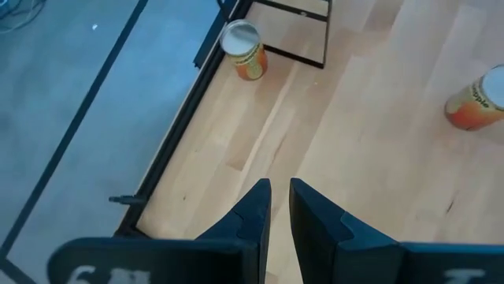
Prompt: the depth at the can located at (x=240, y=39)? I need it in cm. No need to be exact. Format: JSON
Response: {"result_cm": 43}

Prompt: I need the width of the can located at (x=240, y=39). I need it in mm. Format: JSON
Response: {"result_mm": 57}

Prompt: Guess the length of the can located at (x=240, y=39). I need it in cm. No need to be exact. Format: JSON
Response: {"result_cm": 11}

